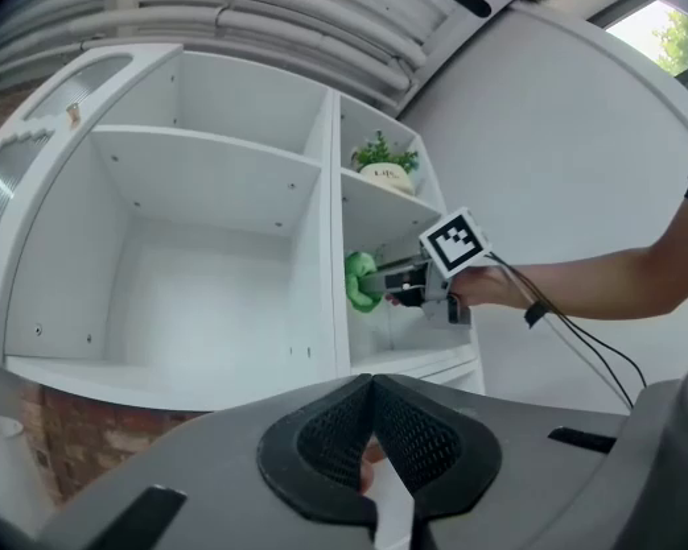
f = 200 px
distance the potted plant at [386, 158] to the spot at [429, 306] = 342 mm
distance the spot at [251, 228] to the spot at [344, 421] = 457 mm
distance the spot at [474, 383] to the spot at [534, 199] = 636 mm
